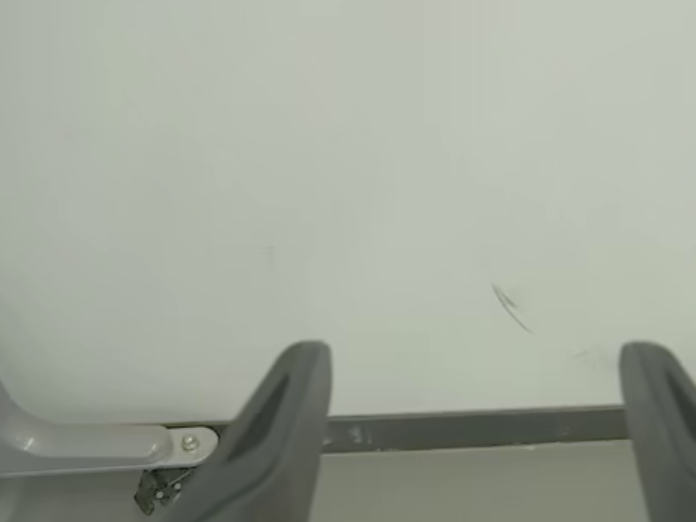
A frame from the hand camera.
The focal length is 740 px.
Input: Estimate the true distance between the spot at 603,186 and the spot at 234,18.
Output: 297 mm
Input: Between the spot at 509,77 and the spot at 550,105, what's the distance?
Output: 38 mm
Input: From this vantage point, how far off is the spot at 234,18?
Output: 520 mm
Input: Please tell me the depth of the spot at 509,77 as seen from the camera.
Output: 513 mm
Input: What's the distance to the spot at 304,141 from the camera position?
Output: 565 mm
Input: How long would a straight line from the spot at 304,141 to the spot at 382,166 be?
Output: 61 mm
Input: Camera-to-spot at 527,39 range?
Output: 496 mm
